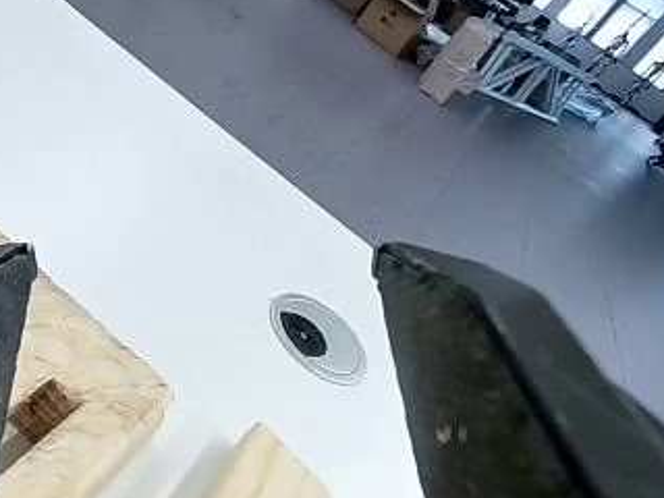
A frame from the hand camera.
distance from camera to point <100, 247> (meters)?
0.279 meters or so.
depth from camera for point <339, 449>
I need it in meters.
I'd estimate 0.279 meters.
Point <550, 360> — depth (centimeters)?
It's about 6.9 centimeters away.
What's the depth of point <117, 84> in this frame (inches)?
16.0 inches or so.
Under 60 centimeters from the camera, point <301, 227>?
Yep.
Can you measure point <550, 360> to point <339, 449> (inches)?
They're about 8.8 inches apart.
